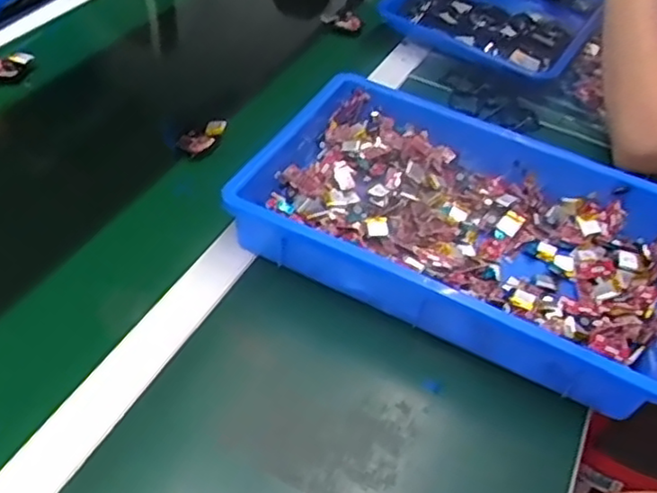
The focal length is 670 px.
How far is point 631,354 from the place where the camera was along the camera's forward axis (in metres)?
0.539

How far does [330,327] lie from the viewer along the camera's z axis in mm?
551

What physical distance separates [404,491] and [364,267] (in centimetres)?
16.5

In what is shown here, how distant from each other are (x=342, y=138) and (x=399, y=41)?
0.965 ft

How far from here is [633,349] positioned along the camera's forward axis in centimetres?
55.1

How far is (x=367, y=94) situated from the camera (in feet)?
2.262

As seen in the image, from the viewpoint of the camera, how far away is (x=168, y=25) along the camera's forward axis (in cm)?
234.5

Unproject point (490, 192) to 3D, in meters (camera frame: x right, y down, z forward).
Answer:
(0.159, -0.053, 0.664)

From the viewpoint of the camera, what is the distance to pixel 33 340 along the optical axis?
1.660 feet

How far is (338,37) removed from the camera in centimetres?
91.0

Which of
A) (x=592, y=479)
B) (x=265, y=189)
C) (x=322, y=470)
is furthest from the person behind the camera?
(x=592, y=479)

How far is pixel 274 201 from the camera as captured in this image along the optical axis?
60.3cm

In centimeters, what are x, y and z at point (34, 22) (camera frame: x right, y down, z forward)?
(-40.5, -30.9, 90.5)

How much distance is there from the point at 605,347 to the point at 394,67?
462mm

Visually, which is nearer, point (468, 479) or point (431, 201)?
point (468, 479)

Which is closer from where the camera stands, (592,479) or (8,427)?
(8,427)

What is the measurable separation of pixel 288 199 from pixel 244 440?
23.4cm

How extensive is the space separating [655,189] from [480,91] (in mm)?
273

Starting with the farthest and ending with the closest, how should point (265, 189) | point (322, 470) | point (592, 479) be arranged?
point (592, 479) → point (265, 189) → point (322, 470)

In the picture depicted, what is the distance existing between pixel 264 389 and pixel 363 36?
581 mm

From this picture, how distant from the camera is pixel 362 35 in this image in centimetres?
91.1

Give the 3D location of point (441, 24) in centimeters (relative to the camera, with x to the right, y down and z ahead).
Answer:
(14.6, -28.7, 87.1)

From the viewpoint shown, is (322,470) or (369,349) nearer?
(322,470)
